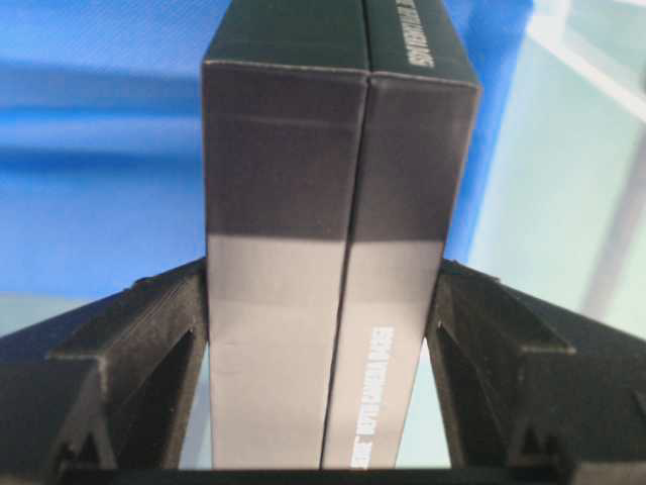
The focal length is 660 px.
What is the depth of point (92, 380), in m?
0.088
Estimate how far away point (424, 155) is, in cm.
11.8
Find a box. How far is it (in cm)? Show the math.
Position in the image: (333, 201)
Edges: (206, 234), (446, 234)
Apparent size = 446 - 206 = 240 px
Physical size ≈ 4.7 cm
Depth = focal length * physical size / apparent size = 660 * 4.7 / 240 = 12.9 cm
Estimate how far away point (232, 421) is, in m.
0.163
